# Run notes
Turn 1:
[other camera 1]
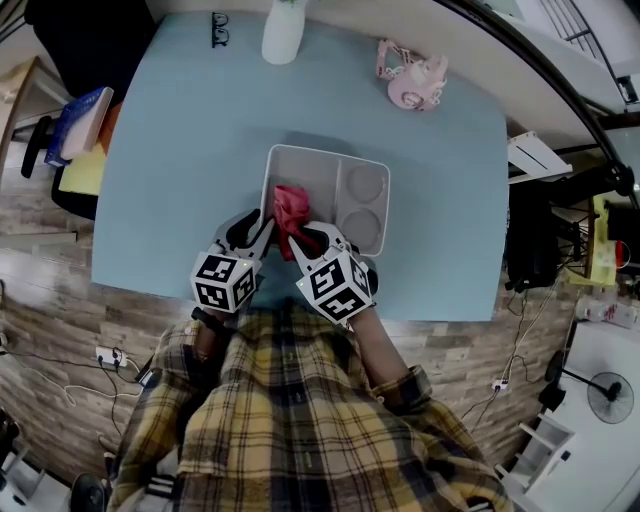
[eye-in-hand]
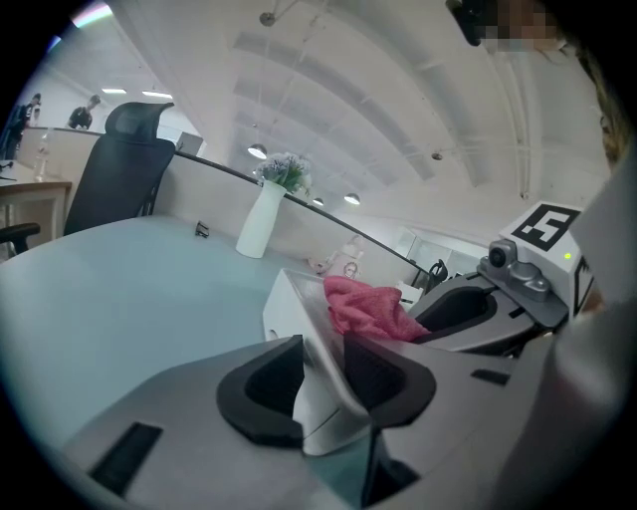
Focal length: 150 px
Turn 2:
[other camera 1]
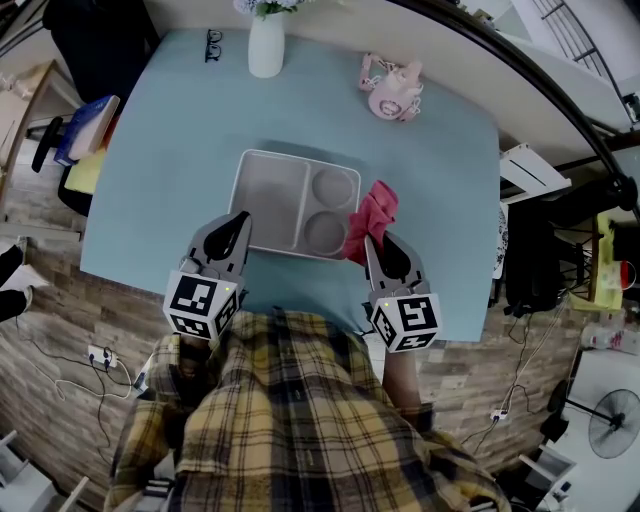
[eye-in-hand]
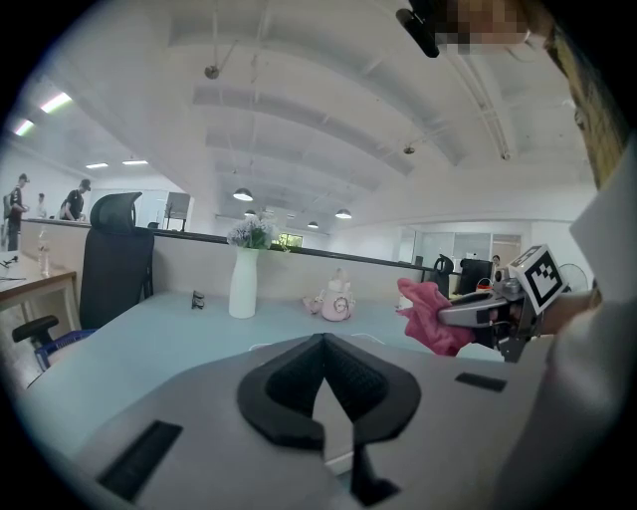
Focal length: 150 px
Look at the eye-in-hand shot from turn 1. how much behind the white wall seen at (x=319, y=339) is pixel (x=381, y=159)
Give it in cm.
318.1 cm.
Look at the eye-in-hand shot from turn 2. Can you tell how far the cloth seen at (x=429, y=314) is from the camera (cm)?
19.5 cm.
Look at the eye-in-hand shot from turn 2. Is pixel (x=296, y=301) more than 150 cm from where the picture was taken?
No.
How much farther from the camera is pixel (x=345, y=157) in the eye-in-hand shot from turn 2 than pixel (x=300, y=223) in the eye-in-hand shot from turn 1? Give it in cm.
259.6 cm.
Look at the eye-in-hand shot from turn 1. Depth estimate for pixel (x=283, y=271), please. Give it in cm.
18.5 cm.
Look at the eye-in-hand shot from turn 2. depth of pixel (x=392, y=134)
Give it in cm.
238.4 cm.
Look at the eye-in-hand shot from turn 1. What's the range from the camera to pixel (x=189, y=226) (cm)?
42.3 cm.
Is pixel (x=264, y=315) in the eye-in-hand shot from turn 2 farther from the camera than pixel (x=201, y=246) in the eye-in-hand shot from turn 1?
Yes.
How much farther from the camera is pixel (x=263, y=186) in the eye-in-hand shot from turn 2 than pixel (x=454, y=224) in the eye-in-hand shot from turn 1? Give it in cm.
190.6 cm.
